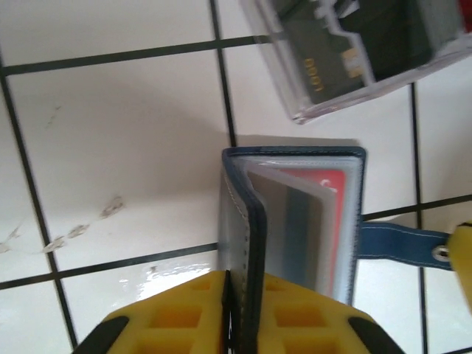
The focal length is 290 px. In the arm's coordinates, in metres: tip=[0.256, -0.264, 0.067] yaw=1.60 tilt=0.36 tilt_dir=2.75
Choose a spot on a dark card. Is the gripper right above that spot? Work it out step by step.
Dark card: pixel (324, 70)
Where the gripper would land: (220, 229)
Offset right in the image ≈ 0.044 m
Offset up in the image ≈ 0.077 m
Image right, in the arm's axes = (cos(yaw), sin(yaw)) = (cos(1.60), sin(1.60)) = (-0.029, 1.000)
Image up, in the arm's axes = (-sin(yaw), cos(yaw)) = (-1.000, -0.029)
Move = offset right × image right + offset up × image up = 0.044 × (-0.029, 1.000) + 0.077 × (-1.000, -0.029) = (-0.078, 0.042) m
Goal = tip + move = (0.256, -0.264) + (-0.078, 0.042) = (0.178, -0.222) m
Distance to move = √((-0.078)² + 0.042²) = 0.089 m
Lined up (within 0.02 m)? 0.089 ≥ 0.02, so no
